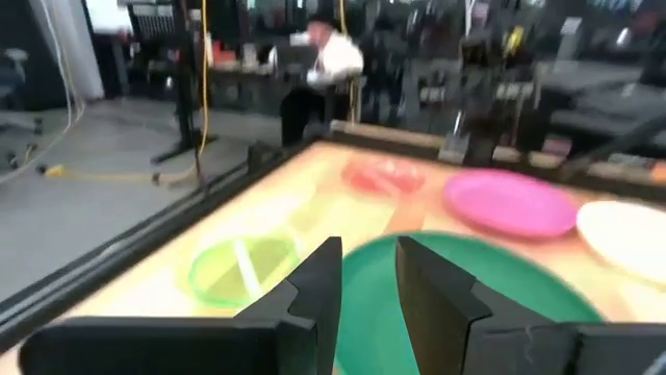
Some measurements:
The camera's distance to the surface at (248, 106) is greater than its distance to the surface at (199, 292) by 344 cm.
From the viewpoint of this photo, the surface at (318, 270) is 8 cm away.
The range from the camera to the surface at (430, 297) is 7 cm.
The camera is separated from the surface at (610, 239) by 47 cm.
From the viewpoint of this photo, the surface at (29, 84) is 312 cm away.
